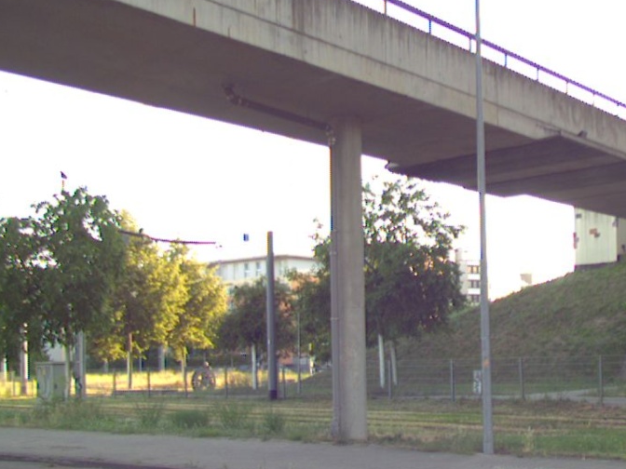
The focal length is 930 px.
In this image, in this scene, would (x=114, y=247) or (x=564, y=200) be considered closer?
(x=114, y=247)

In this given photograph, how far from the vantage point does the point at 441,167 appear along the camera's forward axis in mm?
21630

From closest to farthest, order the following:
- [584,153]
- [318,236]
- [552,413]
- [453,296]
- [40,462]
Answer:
[40,462] < [584,153] < [552,413] < [453,296] < [318,236]

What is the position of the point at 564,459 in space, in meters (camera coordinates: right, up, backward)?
(3.66, -3.17, -13.07)

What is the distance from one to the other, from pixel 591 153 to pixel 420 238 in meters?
17.3

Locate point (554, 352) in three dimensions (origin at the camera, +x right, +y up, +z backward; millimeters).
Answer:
(10465, -4899, -39228)

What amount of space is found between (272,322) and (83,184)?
11771 mm

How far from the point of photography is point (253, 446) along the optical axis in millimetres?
16464

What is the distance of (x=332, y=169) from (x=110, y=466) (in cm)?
662

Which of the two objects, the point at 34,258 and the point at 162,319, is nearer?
the point at 34,258

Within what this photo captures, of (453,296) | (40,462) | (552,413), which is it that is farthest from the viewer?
(453,296)

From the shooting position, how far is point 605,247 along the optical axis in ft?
150

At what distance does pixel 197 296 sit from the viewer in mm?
59107

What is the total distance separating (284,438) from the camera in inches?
688

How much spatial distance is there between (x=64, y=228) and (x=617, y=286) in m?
27.4

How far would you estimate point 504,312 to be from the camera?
45.1 metres

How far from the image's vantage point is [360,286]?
56.9 ft

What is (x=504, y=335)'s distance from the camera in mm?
42825

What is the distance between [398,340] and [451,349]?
6918 millimetres

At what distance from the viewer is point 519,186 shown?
24.2m

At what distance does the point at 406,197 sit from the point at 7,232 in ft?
48.8

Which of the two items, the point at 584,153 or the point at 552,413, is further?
the point at 552,413

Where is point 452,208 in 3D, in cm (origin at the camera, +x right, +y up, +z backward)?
(528, 90, -3503)
